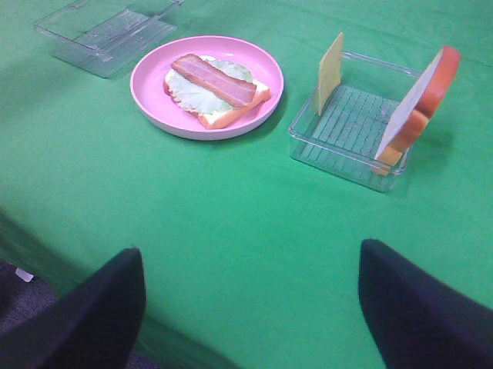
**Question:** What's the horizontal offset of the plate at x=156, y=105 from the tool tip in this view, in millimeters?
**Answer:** Just about 111 mm to the left.

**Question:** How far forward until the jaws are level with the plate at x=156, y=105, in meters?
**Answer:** Close to 0.413 m.

